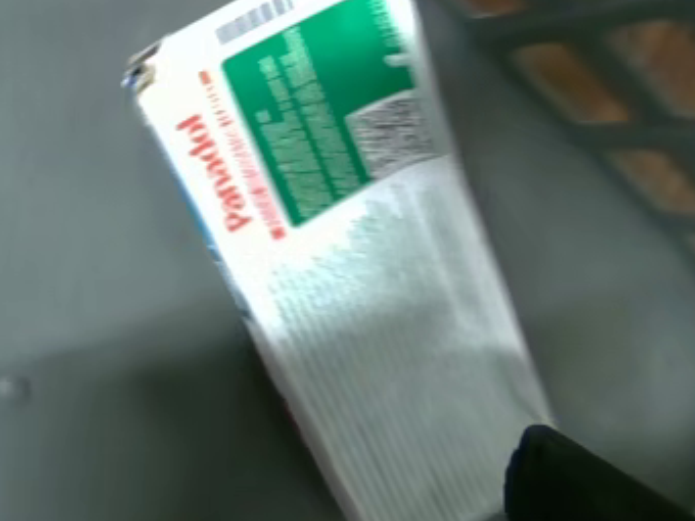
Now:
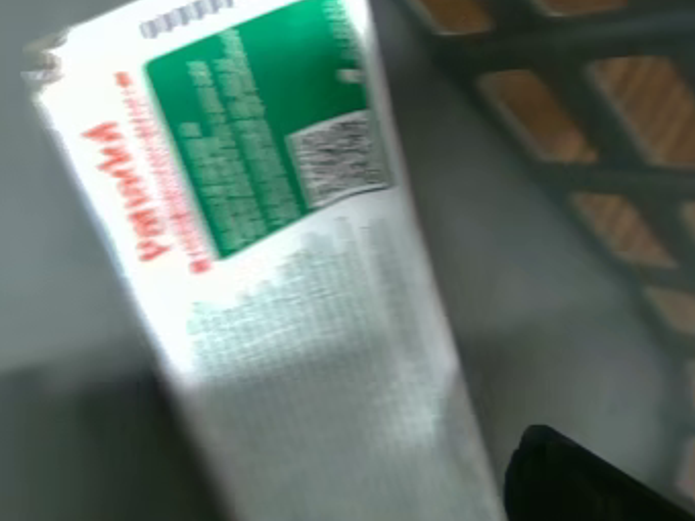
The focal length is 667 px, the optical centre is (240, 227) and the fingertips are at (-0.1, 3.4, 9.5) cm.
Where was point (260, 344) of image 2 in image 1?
[330, 300]
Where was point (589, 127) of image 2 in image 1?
[617, 89]
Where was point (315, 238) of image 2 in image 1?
[377, 204]
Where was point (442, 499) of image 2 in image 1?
[505, 438]
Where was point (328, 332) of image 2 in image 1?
[392, 287]
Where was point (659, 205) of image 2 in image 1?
[689, 154]
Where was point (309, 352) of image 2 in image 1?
[375, 306]
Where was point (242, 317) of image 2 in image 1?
[314, 277]
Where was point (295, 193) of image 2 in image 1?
[356, 165]
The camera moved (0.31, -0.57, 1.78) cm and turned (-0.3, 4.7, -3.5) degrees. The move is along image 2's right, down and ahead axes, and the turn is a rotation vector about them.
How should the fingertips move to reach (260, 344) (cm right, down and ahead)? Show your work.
Same point in image 1: (330, 300)
Lens distortion: small
With the camera's turn undone = (330, 300) rotated by (0.3, -4.7, 3.5) degrees = (270, 300)
Disparity in y = 300 - 344 = -44 px
Pixels from centre = 300 - 227 = 73 px
Depth = (focal length * move down - pixels from centre * move ahead) / disparity = (667 * (-0.57) - 73 * 1.78) / (-44) = (-380.19 - 129.94) / (-44) = -510.13 / (-44) = 11.6 cm
Right of the camera = (x - centre x) * depth / focal length = (260 - 240) * 11.6 / 667 = 0.3 cm
Down from the camera = (y - centre y) * depth / focal length = (344 - 227) * 11.6 / 667 = 2.0 cm
From the fingertips = (right, down, depth) - fingertips = (0.3, 2.0, 11.6) - (-0.1, 3.4, 9.5) = (0.4, -1.4, 2.1) cm
Would the fingertips close on that exact spot? no
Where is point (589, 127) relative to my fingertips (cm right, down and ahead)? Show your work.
Same point in image 1: (617, 89)
Lens distortion: small
With the camera's turn undone = (617, 89) rotated by (0.3, -4.7, 3.5) degrees = (556, 112)
Disparity in x = 556 - 589 = -33 px
Pixels from centre = 556 - 240 = 316 px
Depth = (focal length * move right - pixels from centre * move ahead) / disparity = (667 * 0.31 - 316 * 1.78) / (-33) = (206.77 - 562.48) / (-33) = -355.71 / (-33) = 10.8 cm
Right of the camera = (x - centre x) * depth / focal length = (589 - 240) * 10.8 / 667 = 5.7 cm
Down from the camera = (y - centre y) * depth / focal length = (127 - 227) * 10.8 / 667 = -1.6 cm
From the fingertips = (right, down, depth) - fingertips = (5.7, -1.6, 10.8) - (-0.1, 3.4, 9.5) = (5.8, -5.0, 1.3) cm
Would the fingertips close on that exact spot? no
